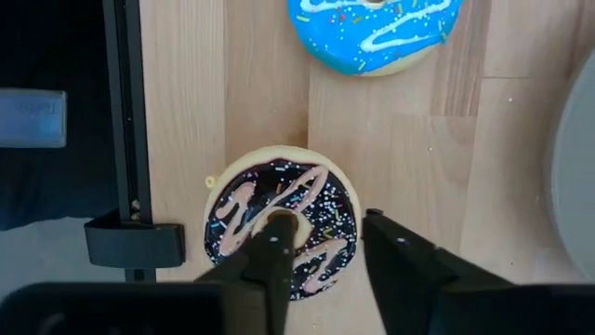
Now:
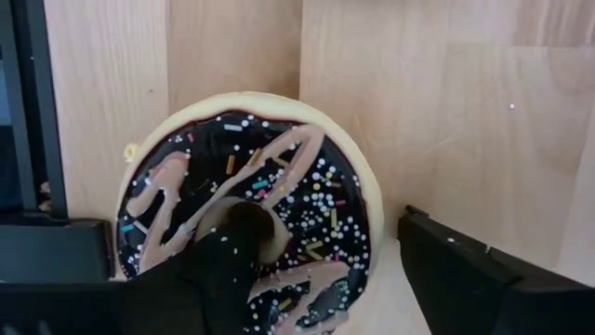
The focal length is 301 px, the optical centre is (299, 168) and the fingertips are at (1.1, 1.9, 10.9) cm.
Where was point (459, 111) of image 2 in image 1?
[402, 151]
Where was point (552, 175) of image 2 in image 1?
[455, 187]
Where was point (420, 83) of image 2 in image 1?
[379, 135]
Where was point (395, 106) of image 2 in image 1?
[364, 149]
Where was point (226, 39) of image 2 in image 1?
[263, 111]
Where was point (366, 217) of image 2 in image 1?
[353, 212]
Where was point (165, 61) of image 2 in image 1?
[223, 122]
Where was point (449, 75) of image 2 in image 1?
[395, 131]
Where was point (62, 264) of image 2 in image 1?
[151, 253]
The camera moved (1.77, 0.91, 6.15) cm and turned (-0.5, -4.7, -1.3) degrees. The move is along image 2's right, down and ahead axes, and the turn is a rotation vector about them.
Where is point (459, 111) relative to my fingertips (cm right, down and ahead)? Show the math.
Same point in image 1: (402, 151)
Lens distortion: small
With the camera's turn undone = (402, 151) rotated by (0.5, 4.7, 1.3) degrees = (431, 150)
Parallax in y = 150 − 111 = 39 px
Pixels from centre = 150 − 168 = -18 px
Depth = (focal length × move down − pixels from centre × move ahead) ÷ parallax = (301 × 0.91 − (-18) × 6.15) ÷ 39 = (273.91 − (-110.7)) ÷ 39 = 384.61 ÷ 39 = 9.9 cm
Right of the camera = (x − centre x) × depth ÷ focal length = (459 − 299) × 9.9 ÷ 301 = 5.3 cm
Down from the camera = (y − centre y) × depth ÷ focal length = (111 − 168) × 9.9 ÷ 301 = -1.9 cm
Offset = (right, down, depth) − fingertips = (5.3, -1.9, 9.9) − (1.1, 1.9, 10.9) = (4.2, -3.8, -1.0) cm
Between the fingers? no
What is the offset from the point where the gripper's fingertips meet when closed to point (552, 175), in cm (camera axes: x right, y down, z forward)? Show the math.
Same point in image 1: (455, 187)
Lens distortion: small
With the camera's turn undone = (455, 187) rotated by (0.5, 4.7, 1.3) degrees = (487, 189)
Parallax in x = 487 − 552 = -65 px
Pixels from centre = 487 − 299 = 188 px
Depth = (focal length × move right − pixels from centre × move ahead) ÷ parallax = (301 × 1.77 − 188 × 6.15) ÷ (-65) = (532.77 − 1156.2) ÷ (-65) = -623.43 ÷ (-65) = 9.6 cm
Right of the camera = (x − centre x) × depth ÷ focal length = (552 − 299) × 9.6 ÷ 301 = 8.1 cm
Down from the camera = (y − centre y) × depth ÷ focal length = (175 − 168) × 9.6 ÷ 301 = 0.2 cm
Offset = (right, down, depth) − fingertips = (8.1, 0.2, 9.6) − (1.1, 1.9, 10.9) = (7.0, -1.7, -1.3) cm
Between the fingers? no
